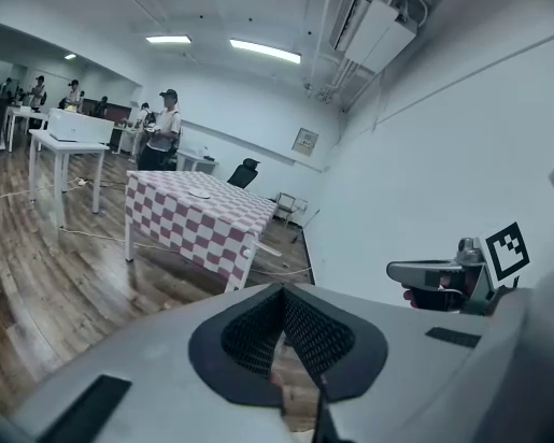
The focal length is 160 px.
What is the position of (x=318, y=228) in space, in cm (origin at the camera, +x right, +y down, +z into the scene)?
(66.5, 11.7, 254.2)

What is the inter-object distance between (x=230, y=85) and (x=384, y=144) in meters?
3.632

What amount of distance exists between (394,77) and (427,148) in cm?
151.8

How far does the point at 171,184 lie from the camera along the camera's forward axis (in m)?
0.993

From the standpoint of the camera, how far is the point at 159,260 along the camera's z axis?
128.0 cm

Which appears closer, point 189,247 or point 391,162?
point 189,247

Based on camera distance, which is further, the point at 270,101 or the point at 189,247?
the point at 270,101

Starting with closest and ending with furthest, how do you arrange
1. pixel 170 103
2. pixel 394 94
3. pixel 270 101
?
pixel 394 94 → pixel 170 103 → pixel 270 101

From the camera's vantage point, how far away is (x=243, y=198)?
143.4cm

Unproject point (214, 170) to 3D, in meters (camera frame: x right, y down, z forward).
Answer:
(-1.512, -1.214, 3.656)

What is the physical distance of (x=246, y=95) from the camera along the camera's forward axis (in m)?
3.055

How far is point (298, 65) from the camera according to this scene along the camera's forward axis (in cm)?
229.7

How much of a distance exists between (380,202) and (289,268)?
1357mm

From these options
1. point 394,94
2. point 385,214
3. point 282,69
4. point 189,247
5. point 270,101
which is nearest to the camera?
point 189,247

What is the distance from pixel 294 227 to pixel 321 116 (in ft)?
8.643

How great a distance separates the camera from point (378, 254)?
1.043 metres

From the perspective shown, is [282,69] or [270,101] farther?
[270,101]

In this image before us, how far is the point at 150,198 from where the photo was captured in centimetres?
85.8

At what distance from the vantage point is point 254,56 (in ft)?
7.676

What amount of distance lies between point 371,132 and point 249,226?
77.62 inches

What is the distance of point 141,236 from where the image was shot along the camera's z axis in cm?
141.1

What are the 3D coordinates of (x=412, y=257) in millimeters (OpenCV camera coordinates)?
(737, 213, 733)

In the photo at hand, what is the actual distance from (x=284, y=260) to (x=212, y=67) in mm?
4642
